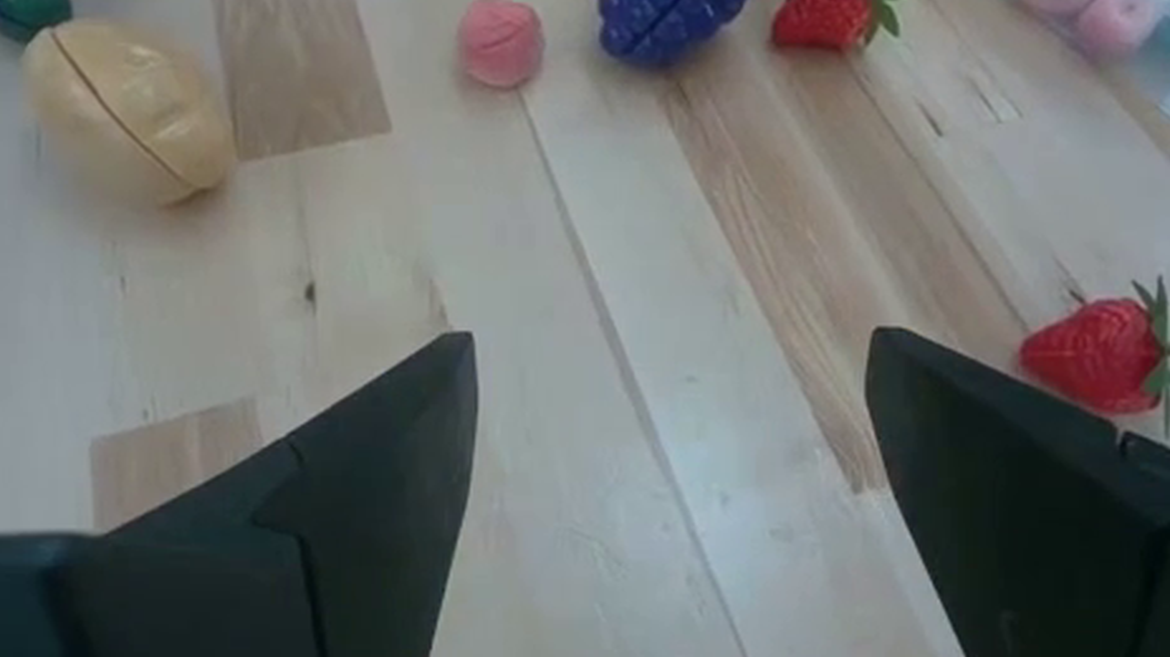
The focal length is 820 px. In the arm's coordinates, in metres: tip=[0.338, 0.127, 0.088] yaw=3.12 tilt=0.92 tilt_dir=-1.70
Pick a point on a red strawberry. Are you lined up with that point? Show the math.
Red strawberry: pixel (837, 11)
Where the gripper would land if lowered vertically: (576, 526)
Gap right in the image ≈ 0.087 m
Gap up in the image ≈ 0.172 m
Image right, in the arm's axes = (cos(yaw), sin(yaw)) = (cos(3.12), sin(3.12)) = (-1.000, 0.022)
Image up, in the arm's axes = (-sin(yaw), cos(yaw)) = (-0.022, -1.000)
Move = gap right × image right + gap up × image up = 0.087 × (-1.000, 0.022) + 0.172 × (-0.022, -1.000) = (-0.091, -0.170) m
Goal = tip + move = (0.338, 0.127) + (-0.091, -0.170) = (0.247, -0.043) m
Distance to move = √((-0.091)² + (-0.170)²) = 0.193 m
Lined up (within 0.02 m)? 0.193 ≥ 0.02, so no
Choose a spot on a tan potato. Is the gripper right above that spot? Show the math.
Tan potato: pixel (125, 102)
Where the gripper would land if lowered vertically: (576, 526)
Gap right in the image ≈ -0.120 m
Gap up in the image ≈ 0.092 m
Image right, in the arm's axes = (cos(yaw), sin(yaw)) = (cos(3.12), sin(3.12)) = (-1.000, 0.022)
Image up, in the arm's axes = (-sin(yaw), cos(yaw)) = (-0.022, -1.000)
Move = gap right × image right + gap up × image up = -0.120 × (-1.000, 0.022) + 0.092 × (-0.022, -1.000) = (0.118, -0.095) m
Goal = tip + move = (0.338, 0.127) + (0.118, -0.095) = (0.456, 0.032) m
Distance to move = √(0.118² + (-0.095)²) = 0.151 m
Lined up (within 0.02 m)? 0.151 ≥ 0.02, so no
